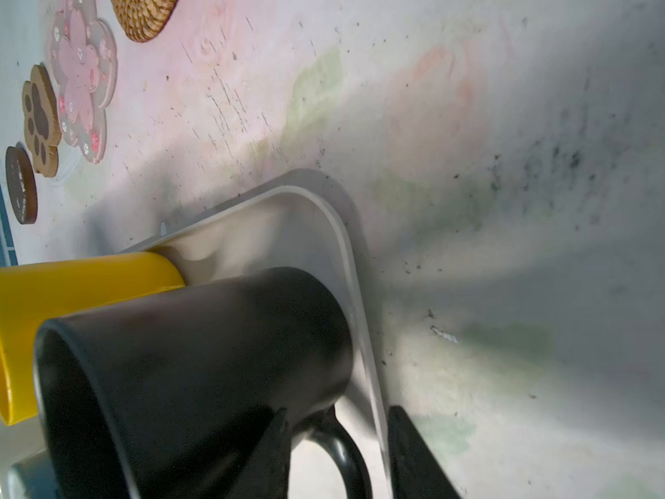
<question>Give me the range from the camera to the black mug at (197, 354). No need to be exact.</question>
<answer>85mm</answer>
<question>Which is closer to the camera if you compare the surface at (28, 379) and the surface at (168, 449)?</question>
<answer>the surface at (168, 449)</answer>
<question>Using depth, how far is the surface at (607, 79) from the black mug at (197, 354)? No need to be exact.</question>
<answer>148mm</answer>
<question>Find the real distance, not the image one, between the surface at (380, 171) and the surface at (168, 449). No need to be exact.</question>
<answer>117mm</answer>
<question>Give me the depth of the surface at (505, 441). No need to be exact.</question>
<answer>111mm</answer>
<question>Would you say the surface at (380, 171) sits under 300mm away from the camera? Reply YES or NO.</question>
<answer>YES</answer>
